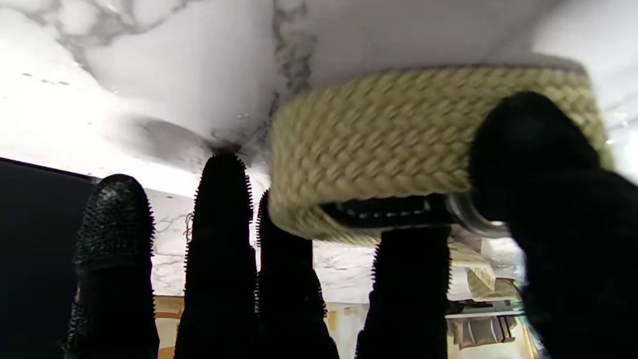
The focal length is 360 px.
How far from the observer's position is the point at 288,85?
0.103m

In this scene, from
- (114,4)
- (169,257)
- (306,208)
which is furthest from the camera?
(169,257)

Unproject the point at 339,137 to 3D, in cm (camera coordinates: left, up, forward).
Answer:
(-0.5, 1.1, 9.1)

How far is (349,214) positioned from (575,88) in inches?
2.84

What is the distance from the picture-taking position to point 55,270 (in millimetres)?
126

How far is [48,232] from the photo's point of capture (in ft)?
0.420

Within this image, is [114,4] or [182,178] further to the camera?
[182,178]

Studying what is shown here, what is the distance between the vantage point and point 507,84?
9.6cm

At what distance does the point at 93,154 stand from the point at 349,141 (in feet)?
0.330

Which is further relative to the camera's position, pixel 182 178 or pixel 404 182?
pixel 182 178

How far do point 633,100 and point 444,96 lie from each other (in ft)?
0.269

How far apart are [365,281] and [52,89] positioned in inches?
18.37

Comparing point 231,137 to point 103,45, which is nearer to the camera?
point 103,45

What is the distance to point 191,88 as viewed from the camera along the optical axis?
0.100m

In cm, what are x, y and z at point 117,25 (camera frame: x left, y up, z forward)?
(4.6, 3.5, 7.8)

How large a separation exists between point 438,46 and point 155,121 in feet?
0.289

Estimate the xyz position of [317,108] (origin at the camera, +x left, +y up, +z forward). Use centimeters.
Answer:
(0.1, 1.9, 9.5)

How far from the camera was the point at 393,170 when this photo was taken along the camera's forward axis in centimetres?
8.7

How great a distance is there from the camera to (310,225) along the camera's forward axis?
0.102 metres

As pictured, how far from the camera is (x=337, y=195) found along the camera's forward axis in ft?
0.293

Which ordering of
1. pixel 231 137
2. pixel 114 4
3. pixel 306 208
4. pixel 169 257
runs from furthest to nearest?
pixel 169 257, pixel 231 137, pixel 306 208, pixel 114 4

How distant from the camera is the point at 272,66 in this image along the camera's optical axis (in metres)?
0.095

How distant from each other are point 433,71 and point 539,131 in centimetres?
3.2
